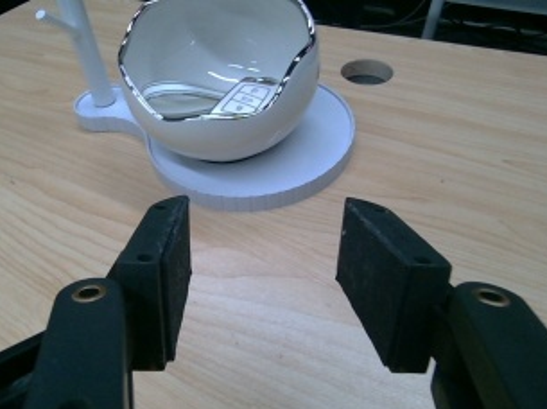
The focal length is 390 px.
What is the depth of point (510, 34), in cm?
165.0
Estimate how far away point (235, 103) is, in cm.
28.5
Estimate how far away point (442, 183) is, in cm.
27.5
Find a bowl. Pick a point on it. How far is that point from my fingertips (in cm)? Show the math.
Where the fingertips would meet: pixel (265, 237), depth ≈ 11.2 cm
Bowl: pixel (219, 58), depth ≈ 31.2 cm
Ahead = object depth - fingertip depth = 31.2 - 11.2 = 20.0 cm
Right of the fingertips ≈ -2.0 cm
Down from the fingertips ≈ -13.2 cm
Total distance = √(ahead² + right² + down²) = √(20.0² + (-2.0)² + (-13.2)²) = 24.0 cm
